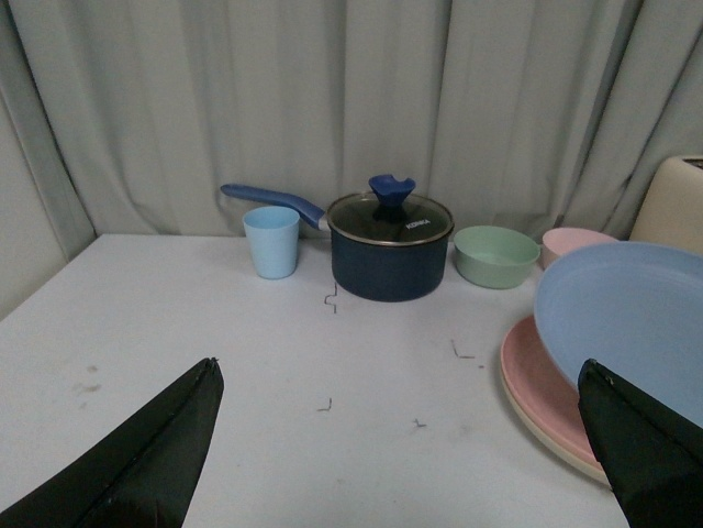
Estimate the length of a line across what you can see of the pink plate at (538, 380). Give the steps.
Real size ≈ 15.3 cm
Opposite edges: (507, 334), (590, 476)
Apparent size = √((590 − 507)² + (476 − 334)²) = 164 px
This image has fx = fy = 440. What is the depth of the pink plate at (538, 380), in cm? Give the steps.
Depth = focal length × real size ÷ apparent size = 440 × 15.3 ÷ 164 = 41.0 cm
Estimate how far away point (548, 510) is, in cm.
33.6
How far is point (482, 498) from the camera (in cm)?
34.5
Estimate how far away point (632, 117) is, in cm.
58.1
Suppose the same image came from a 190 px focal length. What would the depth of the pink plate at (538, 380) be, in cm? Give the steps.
Depth = focal length × real size ÷ apparent size = 190 × 15.3 ÷ 164 = 17.7 cm
